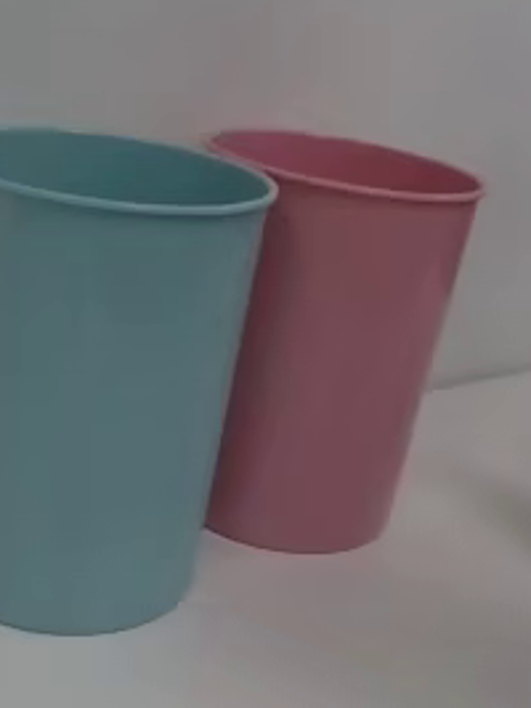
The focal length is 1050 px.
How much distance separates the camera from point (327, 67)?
70.3cm

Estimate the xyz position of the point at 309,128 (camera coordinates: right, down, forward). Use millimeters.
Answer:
(27, -147, 704)

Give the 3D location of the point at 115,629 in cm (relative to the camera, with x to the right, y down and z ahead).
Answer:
(-7.5, 13.8, 50.9)

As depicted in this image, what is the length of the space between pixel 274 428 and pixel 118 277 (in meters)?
0.183

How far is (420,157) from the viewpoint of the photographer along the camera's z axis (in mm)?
658

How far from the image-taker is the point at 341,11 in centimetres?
69.6

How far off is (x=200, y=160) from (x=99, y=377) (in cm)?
16.1

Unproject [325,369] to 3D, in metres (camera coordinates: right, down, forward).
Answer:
(0.032, 0.010, 0.575)

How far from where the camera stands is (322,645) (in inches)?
20.84

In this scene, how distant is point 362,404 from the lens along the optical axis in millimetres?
590

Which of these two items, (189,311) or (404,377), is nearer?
(189,311)

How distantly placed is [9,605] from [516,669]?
0.260 metres

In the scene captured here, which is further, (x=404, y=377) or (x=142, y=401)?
(x=404, y=377)

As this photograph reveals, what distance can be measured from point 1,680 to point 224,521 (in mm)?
193

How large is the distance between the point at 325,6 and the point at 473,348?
1.172 feet

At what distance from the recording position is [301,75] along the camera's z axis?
69.1cm

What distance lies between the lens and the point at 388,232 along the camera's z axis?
0.553 metres

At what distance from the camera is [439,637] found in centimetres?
55.3

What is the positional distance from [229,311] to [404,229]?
0.122m

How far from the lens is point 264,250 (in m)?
0.562
